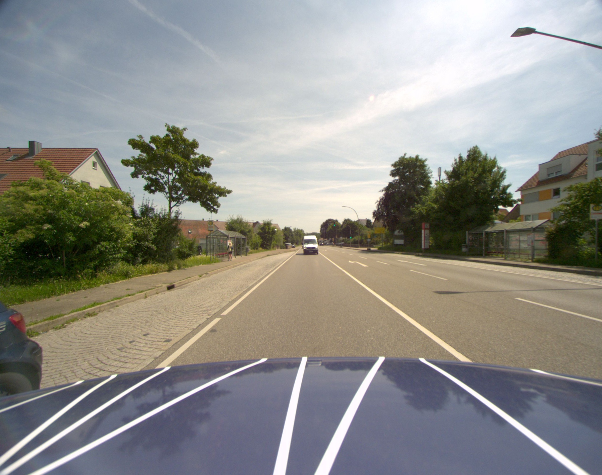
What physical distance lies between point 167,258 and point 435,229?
2815 cm

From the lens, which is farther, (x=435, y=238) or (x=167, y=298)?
(x=435, y=238)

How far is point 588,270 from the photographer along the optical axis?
36.3ft

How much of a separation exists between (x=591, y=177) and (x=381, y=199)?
72.1 feet

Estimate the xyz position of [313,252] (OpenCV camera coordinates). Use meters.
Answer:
(1.74, 2.03, 30.36)

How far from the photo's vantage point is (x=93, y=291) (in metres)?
7.61

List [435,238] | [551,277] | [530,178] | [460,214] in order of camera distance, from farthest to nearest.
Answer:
[530,178] → [435,238] → [460,214] → [551,277]

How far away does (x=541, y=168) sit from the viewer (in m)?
29.2

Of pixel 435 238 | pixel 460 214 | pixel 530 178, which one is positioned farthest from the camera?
pixel 530 178

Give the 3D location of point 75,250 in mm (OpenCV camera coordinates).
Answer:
(-7568, 457, 7800)

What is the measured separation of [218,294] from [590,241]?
1948 centimetres

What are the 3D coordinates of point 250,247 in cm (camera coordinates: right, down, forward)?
(-671, 140, 3071)

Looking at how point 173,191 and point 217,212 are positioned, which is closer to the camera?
point 173,191

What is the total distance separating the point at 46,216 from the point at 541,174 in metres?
45.3

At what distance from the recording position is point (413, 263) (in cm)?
1668

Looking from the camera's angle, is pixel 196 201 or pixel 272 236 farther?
pixel 272 236

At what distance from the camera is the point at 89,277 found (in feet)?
26.1

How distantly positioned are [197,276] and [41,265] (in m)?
5.12

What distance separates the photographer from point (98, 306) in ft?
19.9

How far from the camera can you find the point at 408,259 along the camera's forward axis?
66.0ft

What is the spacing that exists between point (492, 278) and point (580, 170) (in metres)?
29.2

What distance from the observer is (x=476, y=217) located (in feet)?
65.3

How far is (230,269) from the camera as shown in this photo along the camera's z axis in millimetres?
14939
